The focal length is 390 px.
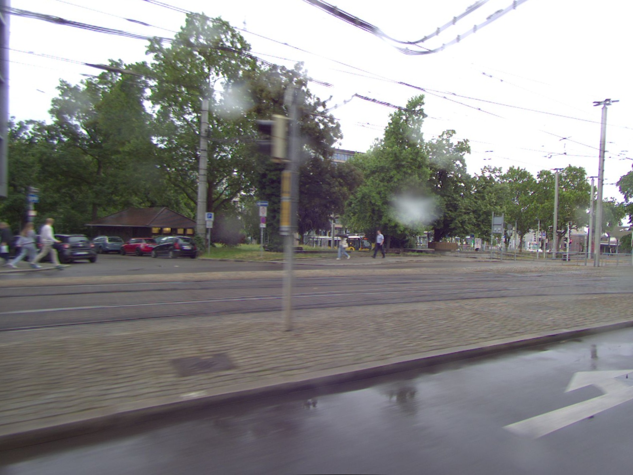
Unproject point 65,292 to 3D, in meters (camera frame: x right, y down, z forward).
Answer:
(-4.80, 1.01, 7.83)

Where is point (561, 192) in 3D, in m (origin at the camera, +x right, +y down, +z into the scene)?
(37.48, -6.51, 57.01)

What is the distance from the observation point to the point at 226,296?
792 centimetres

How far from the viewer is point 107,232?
138ft

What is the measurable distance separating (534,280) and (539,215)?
54664 mm

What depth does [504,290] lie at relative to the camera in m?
9.74

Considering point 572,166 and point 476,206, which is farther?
point 572,166

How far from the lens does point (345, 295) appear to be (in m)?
8.34

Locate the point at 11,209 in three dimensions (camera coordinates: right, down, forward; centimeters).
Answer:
(-4548, -402, 6165)

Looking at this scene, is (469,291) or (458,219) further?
(458,219)

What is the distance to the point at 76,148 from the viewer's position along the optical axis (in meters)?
42.8

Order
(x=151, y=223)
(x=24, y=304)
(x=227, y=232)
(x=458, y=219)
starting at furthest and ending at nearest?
(x=227, y=232)
(x=458, y=219)
(x=151, y=223)
(x=24, y=304)

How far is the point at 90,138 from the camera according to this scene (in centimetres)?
4371

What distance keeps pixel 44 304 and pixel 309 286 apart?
5.25m

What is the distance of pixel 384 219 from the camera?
31916mm

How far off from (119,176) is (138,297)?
38.1 meters

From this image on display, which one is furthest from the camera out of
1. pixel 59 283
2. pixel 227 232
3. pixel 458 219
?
pixel 227 232

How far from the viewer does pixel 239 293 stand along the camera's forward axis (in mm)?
8061

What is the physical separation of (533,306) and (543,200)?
61.6m

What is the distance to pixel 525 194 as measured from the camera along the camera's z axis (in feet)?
217

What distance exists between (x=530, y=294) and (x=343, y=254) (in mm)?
17151

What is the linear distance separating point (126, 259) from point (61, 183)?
31733mm

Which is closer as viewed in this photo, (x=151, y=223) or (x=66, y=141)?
(x=151, y=223)
